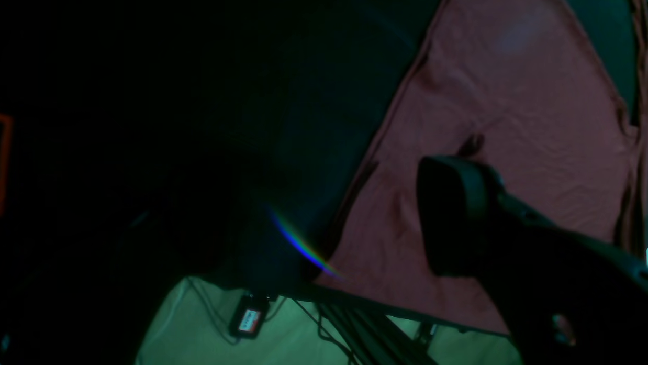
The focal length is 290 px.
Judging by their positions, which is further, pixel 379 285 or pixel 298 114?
pixel 379 285

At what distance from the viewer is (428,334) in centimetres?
141.1

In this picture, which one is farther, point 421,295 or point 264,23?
point 421,295

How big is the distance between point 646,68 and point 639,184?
213mm

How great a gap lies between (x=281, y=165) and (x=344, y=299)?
136 mm

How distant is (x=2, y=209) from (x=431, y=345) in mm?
1693

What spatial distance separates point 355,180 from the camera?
0.237 meters

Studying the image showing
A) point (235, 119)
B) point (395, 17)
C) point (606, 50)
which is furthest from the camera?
point (606, 50)

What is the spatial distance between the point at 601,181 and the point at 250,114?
553 mm

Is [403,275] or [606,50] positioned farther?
[606,50]

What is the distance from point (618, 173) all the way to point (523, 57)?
0.340 meters

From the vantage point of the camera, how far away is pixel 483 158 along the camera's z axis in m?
0.296

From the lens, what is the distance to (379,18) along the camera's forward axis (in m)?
0.228

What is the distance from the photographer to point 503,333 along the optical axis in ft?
1.230

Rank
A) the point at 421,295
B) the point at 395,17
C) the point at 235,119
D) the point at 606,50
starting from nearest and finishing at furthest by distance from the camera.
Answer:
the point at 235,119 → the point at 395,17 → the point at 421,295 → the point at 606,50

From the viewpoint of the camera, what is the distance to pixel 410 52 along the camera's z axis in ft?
0.800

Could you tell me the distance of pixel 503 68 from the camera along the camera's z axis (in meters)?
0.298

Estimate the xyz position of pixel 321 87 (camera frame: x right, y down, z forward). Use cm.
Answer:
(-0.2, -7.1, 21.6)

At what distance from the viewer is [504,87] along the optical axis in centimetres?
30.4

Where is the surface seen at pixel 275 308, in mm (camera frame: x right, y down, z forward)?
(-180, 467, 1050)

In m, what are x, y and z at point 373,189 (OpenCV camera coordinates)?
(0.042, 0.006, 0.241)

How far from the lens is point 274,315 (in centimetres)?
105.7

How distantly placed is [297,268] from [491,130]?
25.0 centimetres
